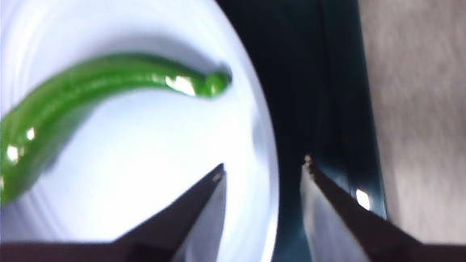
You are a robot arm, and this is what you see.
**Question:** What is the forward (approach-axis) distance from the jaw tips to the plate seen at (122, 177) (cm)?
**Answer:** Approximately 5.8 centimetres

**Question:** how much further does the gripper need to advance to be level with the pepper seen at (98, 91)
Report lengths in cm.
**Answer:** Approximately 4.5 centimetres

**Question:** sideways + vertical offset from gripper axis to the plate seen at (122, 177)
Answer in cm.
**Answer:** Left 7.5 centimetres and down 3.2 centimetres

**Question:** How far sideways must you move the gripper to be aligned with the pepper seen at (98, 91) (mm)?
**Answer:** Left 73 millimetres

